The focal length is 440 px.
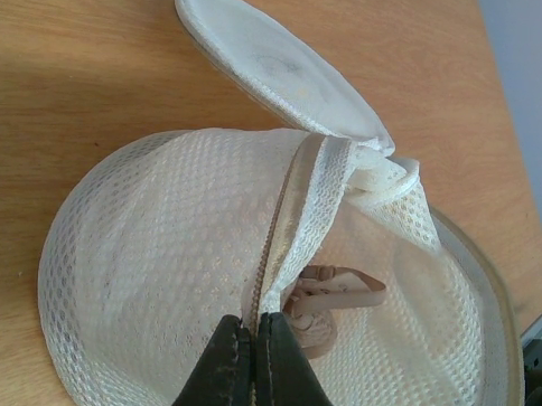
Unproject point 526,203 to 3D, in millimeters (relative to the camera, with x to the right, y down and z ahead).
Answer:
(377, -1, 662)

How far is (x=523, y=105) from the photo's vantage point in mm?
693

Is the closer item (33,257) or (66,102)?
(33,257)

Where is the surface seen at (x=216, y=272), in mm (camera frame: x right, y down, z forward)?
(-18, 22, 141)

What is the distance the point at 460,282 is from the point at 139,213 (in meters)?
0.135

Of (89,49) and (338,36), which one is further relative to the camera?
(338,36)

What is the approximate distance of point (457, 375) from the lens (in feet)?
0.552

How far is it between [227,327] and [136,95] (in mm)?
190

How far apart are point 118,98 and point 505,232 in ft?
1.726

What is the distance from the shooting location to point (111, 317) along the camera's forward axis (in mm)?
167

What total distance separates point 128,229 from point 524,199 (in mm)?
646

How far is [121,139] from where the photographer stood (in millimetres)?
230

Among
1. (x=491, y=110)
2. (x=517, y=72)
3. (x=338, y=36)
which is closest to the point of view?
(x=338, y=36)

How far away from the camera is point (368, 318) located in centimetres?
19.3

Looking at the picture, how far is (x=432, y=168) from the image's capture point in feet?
1.555

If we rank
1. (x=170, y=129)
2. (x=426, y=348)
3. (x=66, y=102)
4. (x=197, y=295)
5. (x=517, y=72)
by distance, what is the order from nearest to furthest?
1. (x=197, y=295)
2. (x=426, y=348)
3. (x=66, y=102)
4. (x=170, y=129)
5. (x=517, y=72)

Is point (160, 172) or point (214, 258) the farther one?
point (160, 172)

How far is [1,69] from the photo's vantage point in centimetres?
19.4

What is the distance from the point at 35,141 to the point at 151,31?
0.101 metres

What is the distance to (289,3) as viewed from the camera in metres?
0.356

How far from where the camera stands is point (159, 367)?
0.155 metres

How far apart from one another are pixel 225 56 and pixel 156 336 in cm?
17.0

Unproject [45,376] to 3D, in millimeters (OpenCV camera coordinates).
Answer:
(-97, 75, 186)
